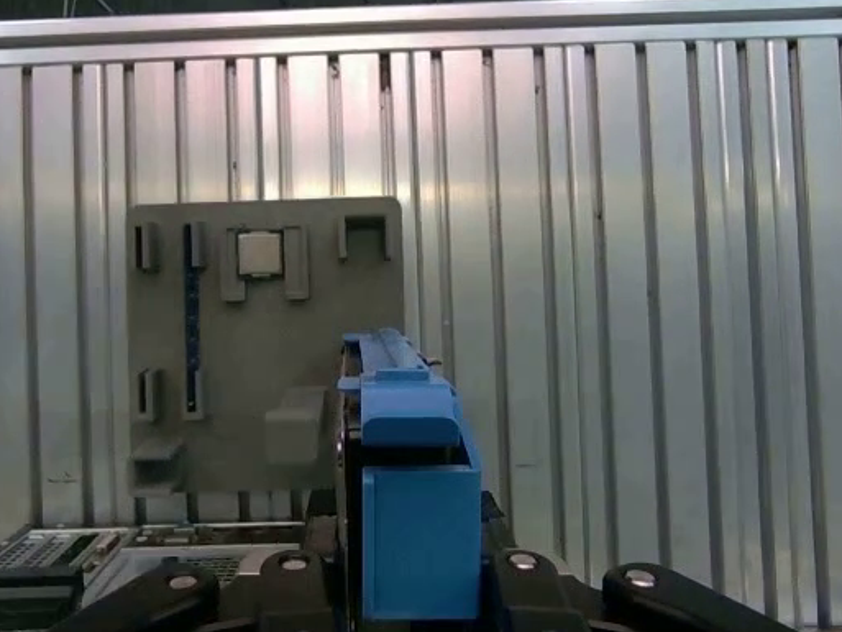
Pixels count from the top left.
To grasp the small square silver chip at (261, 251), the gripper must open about 3 cm.
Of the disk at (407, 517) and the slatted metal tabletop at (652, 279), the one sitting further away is the slatted metal tabletop.
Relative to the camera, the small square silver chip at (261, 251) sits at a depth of 48 cm.
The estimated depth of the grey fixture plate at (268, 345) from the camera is 49 cm.
